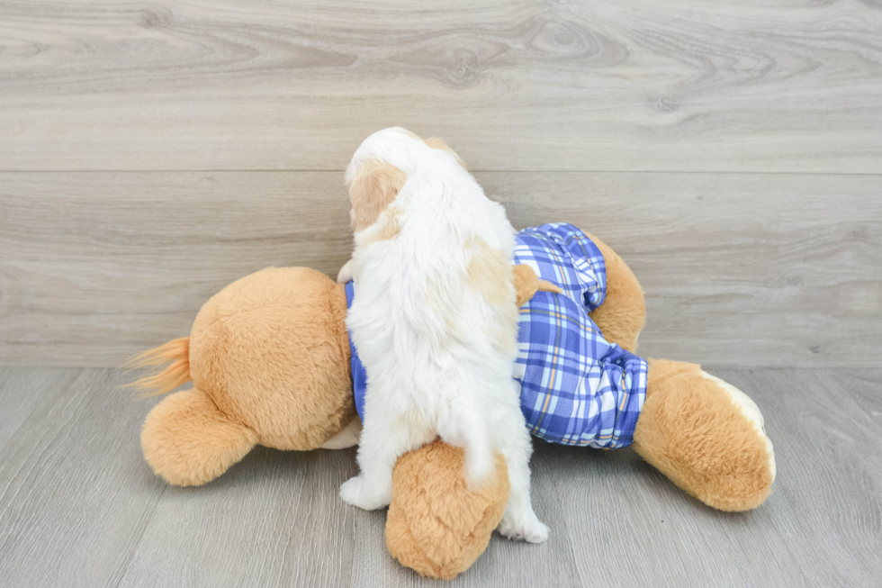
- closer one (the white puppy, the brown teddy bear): white puppy
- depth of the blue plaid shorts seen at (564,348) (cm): 56
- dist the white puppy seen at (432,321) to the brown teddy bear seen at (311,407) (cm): 14
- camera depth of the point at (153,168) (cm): 65
